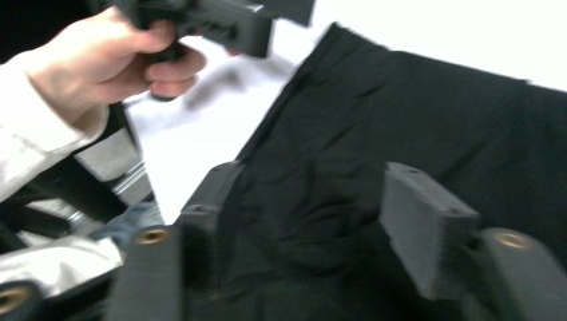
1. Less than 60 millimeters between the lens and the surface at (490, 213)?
No
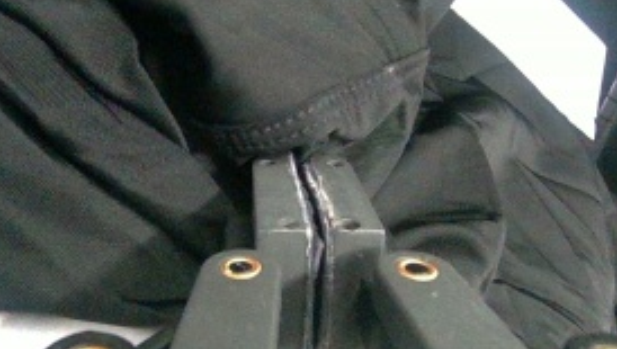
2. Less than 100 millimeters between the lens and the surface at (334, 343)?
Yes
